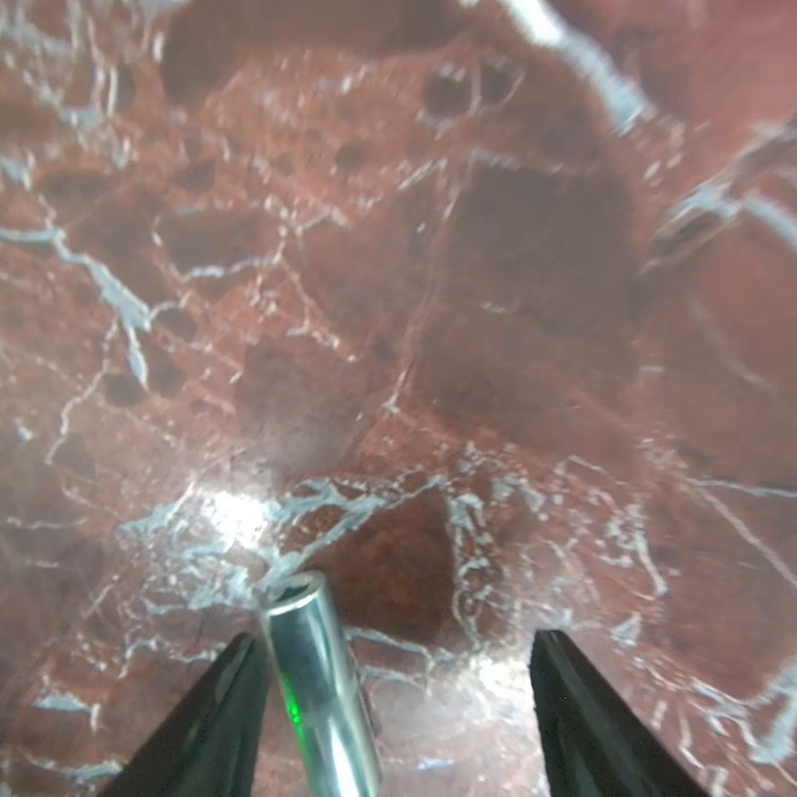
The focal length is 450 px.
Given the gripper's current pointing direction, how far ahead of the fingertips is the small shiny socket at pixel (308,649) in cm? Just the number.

1.0

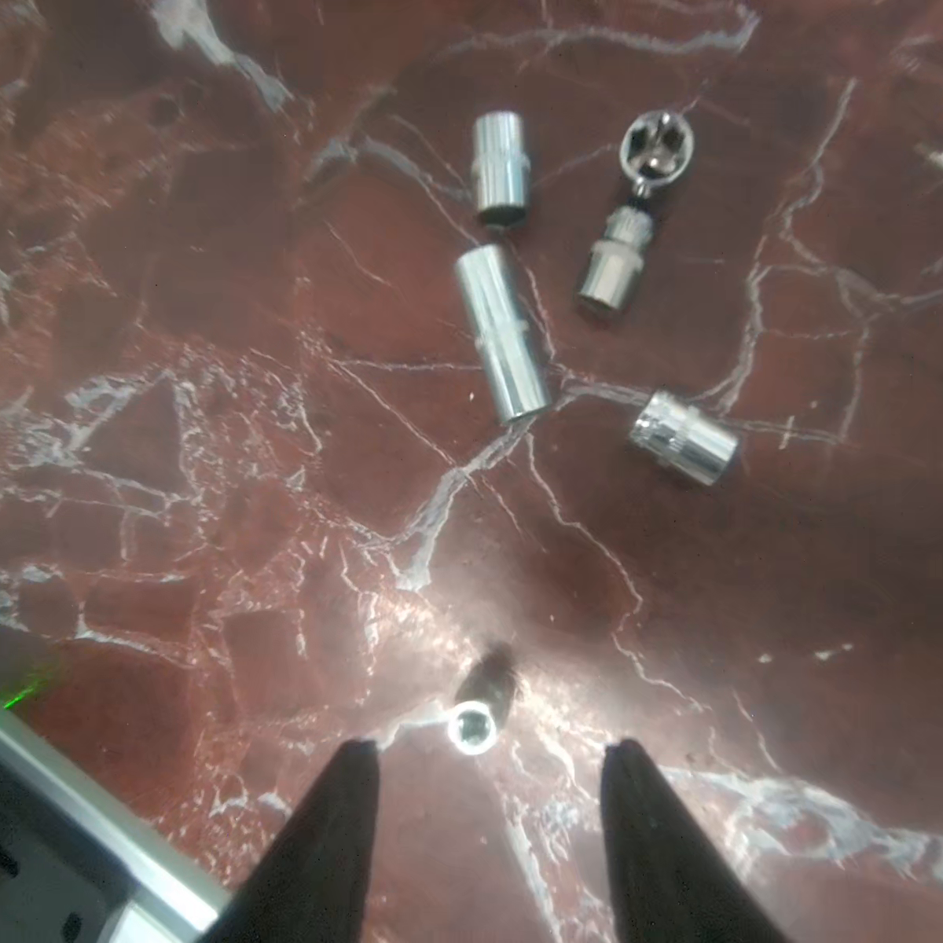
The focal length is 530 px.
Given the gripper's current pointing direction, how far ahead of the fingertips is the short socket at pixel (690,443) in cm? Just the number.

6.6

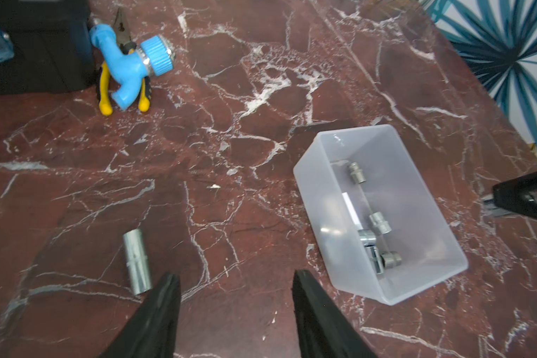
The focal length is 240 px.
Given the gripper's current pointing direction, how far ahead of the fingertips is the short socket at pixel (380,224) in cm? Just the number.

14.5

